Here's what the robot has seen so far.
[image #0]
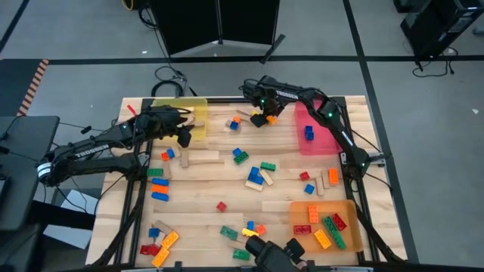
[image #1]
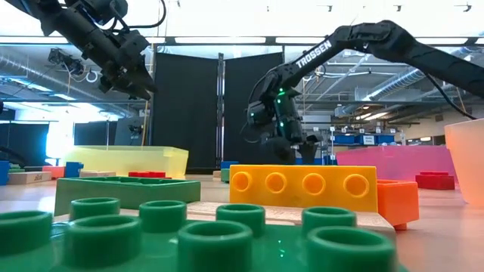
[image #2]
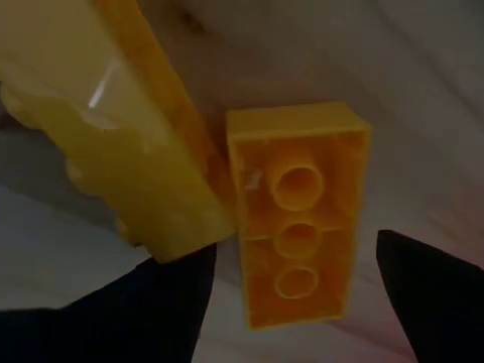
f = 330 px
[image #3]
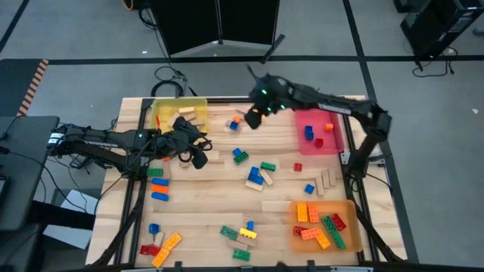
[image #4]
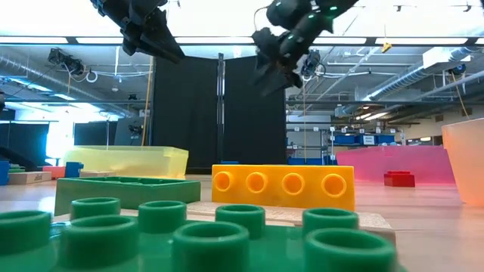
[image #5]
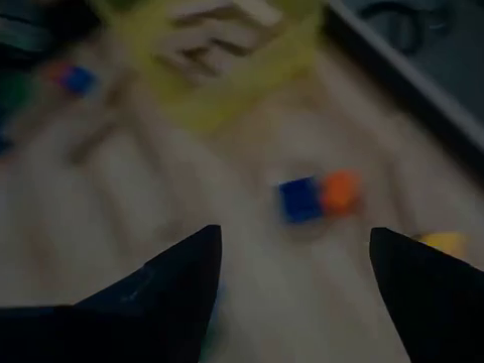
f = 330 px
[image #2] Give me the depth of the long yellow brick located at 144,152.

5.9 cm

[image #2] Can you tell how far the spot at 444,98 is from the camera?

9.0 cm

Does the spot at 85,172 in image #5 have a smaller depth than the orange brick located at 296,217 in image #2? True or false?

false

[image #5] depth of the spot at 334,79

34.9 cm

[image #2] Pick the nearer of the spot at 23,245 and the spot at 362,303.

the spot at 23,245

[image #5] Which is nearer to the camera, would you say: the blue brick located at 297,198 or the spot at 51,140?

the blue brick located at 297,198

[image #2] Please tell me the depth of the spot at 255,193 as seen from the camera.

7.8 cm

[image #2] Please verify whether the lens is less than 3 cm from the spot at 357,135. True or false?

false

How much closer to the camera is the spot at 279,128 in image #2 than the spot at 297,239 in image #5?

22.8 cm

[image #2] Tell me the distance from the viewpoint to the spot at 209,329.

13.0 cm

